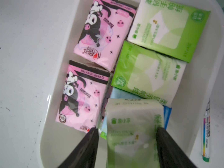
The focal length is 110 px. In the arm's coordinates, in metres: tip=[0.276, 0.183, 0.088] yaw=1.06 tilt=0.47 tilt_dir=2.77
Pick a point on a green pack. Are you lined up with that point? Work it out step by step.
Green pack: pixel (133, 120)
Where the gripper would land: (124, 133)
Error right in the image ~ 0.008 m
Error up in the image ~ 0.017 m
Image right, in the arm's axes = (cos(yaw), sin(yaw)) = (cos(1.06), sin(1.06)) = (0.489, 0.872)
Image up, in the arm's axes = (-sin(yaw), cos(yaw)) = (-0.872, 0.489)
Move = error right * image right + error up * image up = 0.008 * (0.489, 0.872) + 0.017 * (-0.872, 0.489) = (-0.011, 0.015) m
Target = tip + move = (0.276, 0.183) + (-0.011, 0.015) = (0.265, 0.198) m
Distance to move = sqrt((-0.011)**2 + 0.015**2) = 0.019 m
Lined up (within 0.02 m)? 0.019 < 0.02, so yes
